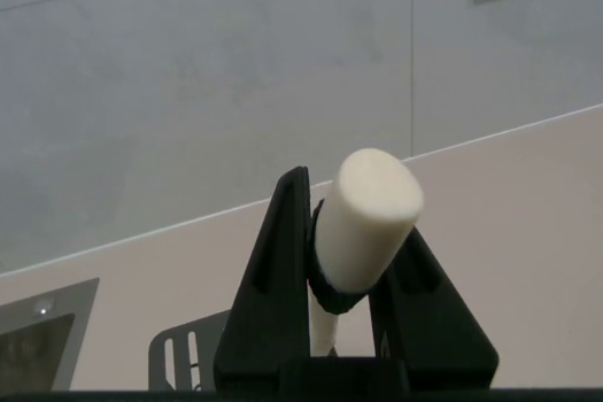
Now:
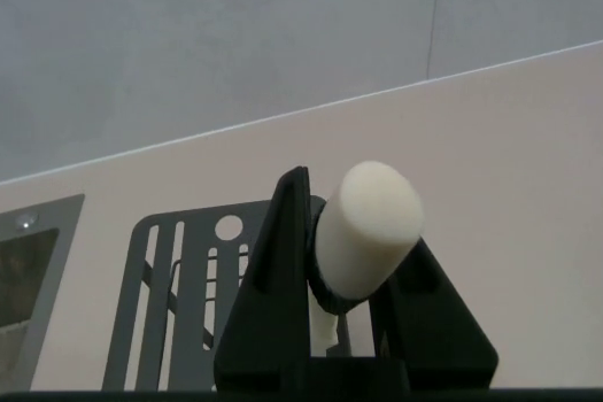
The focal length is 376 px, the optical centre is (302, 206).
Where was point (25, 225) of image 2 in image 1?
[43, 311]
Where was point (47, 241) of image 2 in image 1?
[63, 327]
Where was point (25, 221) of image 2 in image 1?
[43, 306]
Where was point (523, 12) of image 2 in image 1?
[490, 95]
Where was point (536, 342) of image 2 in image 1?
out of view
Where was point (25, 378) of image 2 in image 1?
out of view
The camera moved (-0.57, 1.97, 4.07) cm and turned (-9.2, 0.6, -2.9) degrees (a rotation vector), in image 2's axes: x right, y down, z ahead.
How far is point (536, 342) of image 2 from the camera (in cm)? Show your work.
Same point in image 1: out of view, so can't triangulate
Depth by eye ~ 35.3 cm
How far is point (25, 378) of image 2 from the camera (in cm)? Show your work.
Same point in image 1: out of view, so can't triangulate
Depth by eye ~ 39.3 cm
